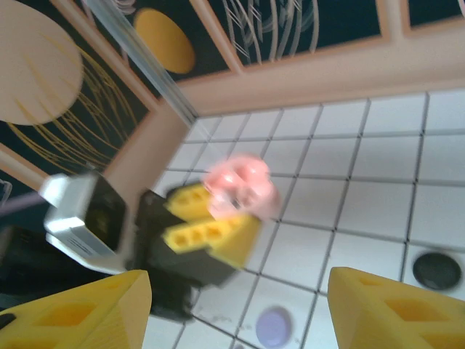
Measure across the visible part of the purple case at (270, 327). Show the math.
Actual span ≈ 5.2 cm
Edges: (256, 327), (292, 327)
Span in the image = 292 − 256 = 36 px
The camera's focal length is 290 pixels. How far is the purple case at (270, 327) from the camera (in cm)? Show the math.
Distance = focal length × actual span ÷ span in the image = 290 × 5.2 ÷ 36 = 41.9 cm
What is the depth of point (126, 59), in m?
0.78
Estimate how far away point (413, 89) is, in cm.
54.3
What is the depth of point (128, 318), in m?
0.08
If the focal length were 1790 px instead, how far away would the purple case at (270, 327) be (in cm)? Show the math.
Distance = focal length × actual span ÷ span in the image = 1790 × 5.2 ÷ 36 = 258.6 cm
